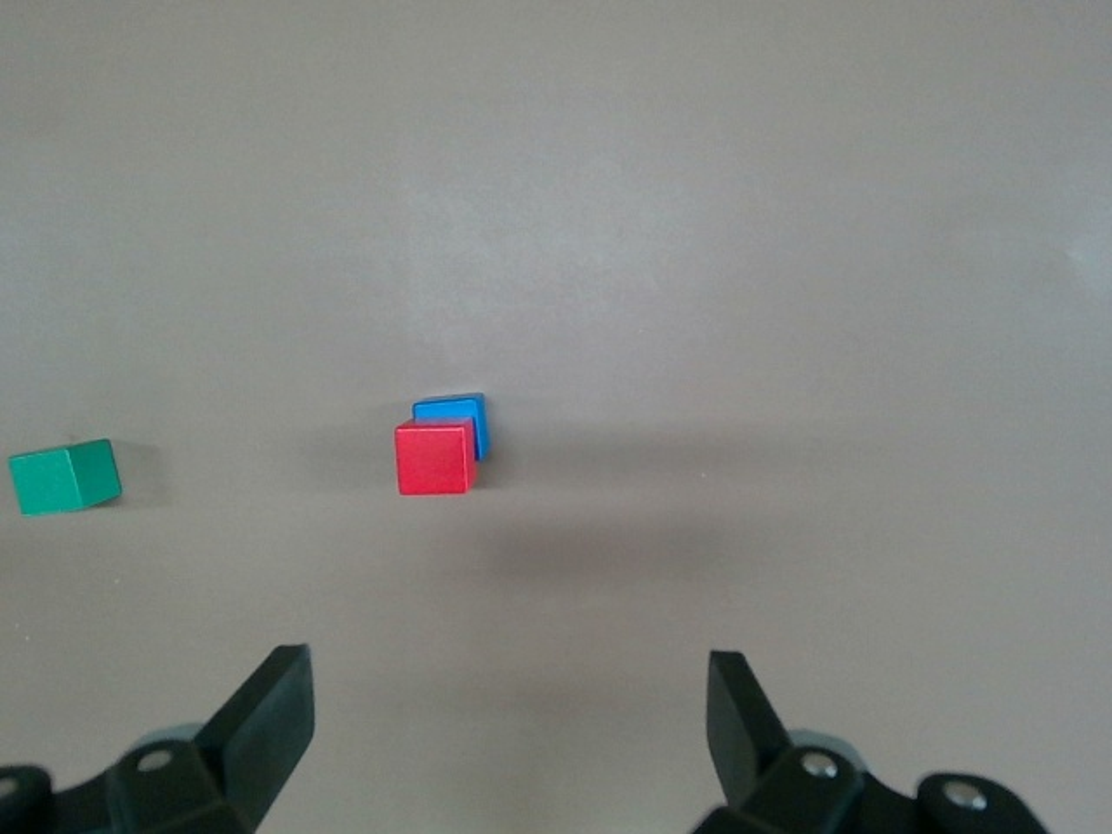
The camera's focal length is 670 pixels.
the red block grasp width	54 mm
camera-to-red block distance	469 mm
